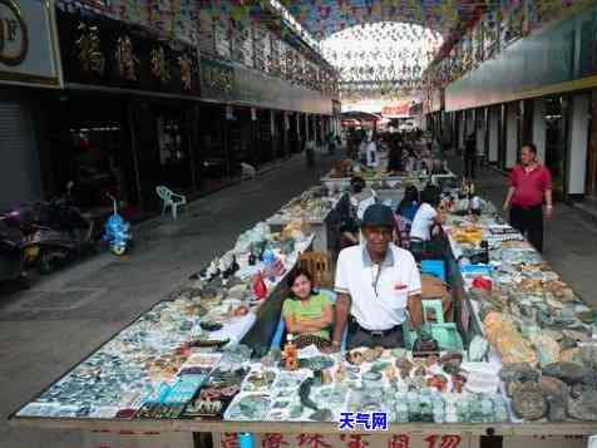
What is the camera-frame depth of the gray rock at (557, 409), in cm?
289.9
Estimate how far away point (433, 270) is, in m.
7.21
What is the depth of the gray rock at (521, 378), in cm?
319.5
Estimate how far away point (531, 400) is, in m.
2.91
